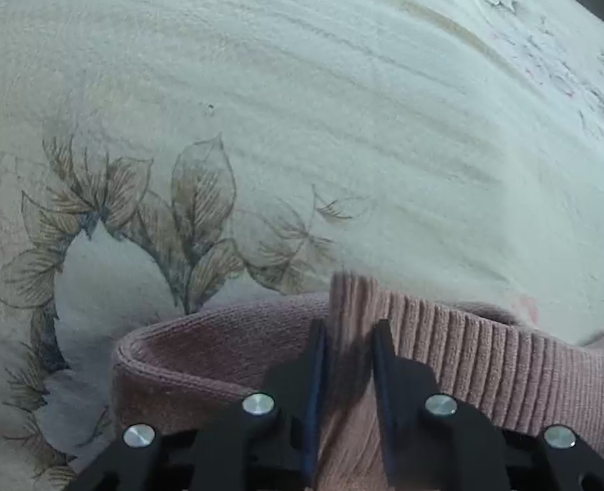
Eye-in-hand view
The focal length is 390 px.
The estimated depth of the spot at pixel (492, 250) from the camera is 227 millimetres.
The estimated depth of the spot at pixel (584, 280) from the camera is 261 millimetres.
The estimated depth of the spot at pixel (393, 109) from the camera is 245 millimetres.
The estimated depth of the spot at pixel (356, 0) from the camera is 288 millimetres.
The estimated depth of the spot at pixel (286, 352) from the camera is 151 millimetres.
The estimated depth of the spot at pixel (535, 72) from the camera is 393 millimetres.
